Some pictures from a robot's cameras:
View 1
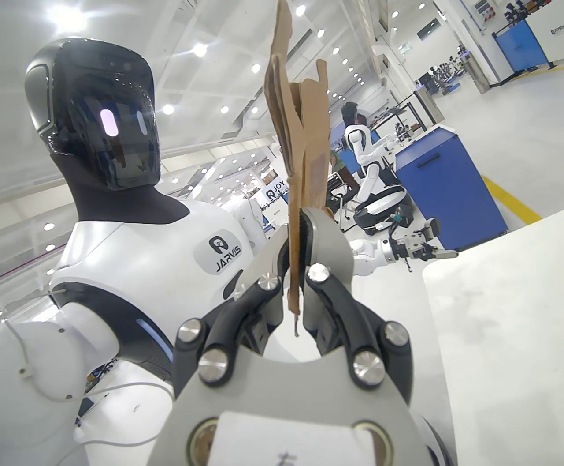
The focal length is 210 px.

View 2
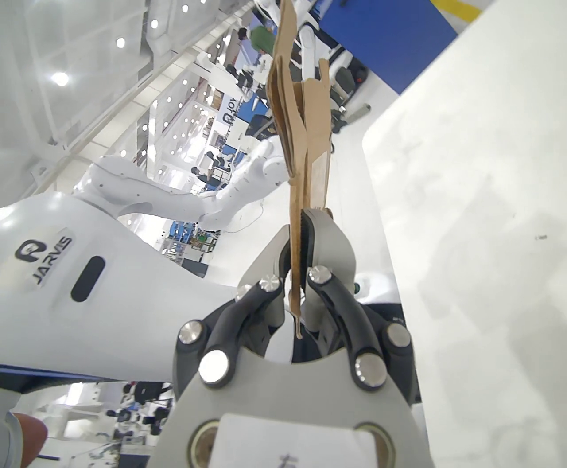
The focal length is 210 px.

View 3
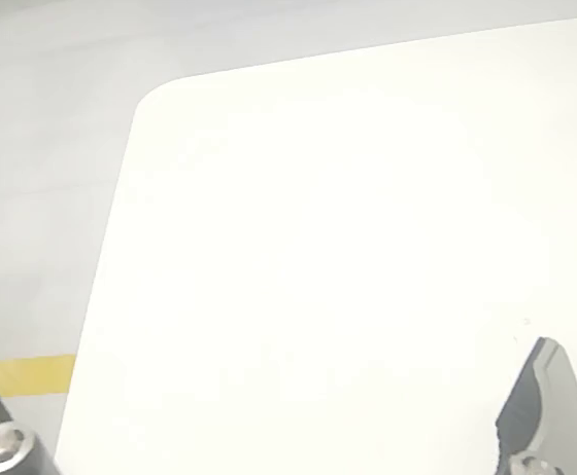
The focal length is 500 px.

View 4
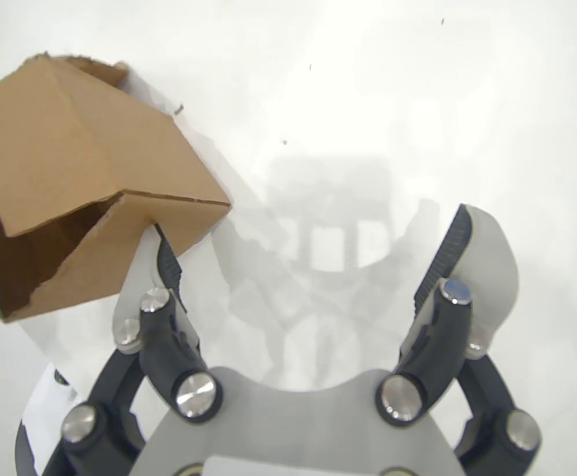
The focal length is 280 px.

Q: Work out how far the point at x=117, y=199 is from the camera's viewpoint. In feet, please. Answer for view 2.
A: 1.4 feet.
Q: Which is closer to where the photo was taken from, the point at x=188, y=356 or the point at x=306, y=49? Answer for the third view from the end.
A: The point at x=188, y=356.
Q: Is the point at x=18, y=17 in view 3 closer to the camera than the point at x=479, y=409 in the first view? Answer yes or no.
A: No.
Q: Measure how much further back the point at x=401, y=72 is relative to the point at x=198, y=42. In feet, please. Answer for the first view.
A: 7.1 feet.
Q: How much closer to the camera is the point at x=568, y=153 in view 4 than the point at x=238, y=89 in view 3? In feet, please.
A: 1.4 feet.
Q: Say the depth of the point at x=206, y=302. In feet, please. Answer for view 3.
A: 1.2 feet.
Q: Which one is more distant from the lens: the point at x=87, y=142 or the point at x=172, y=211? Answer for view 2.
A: The point at x=87, y=142.
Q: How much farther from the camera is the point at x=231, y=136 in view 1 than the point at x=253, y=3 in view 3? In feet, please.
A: 14.6 feet.
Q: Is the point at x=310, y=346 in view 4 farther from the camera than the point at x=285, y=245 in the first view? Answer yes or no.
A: Yes.
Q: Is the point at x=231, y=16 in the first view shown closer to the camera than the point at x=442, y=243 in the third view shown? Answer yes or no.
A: No.
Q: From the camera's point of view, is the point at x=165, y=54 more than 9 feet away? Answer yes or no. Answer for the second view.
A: Yes.
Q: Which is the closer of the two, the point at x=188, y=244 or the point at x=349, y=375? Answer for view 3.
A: The point at x=349, y=375.
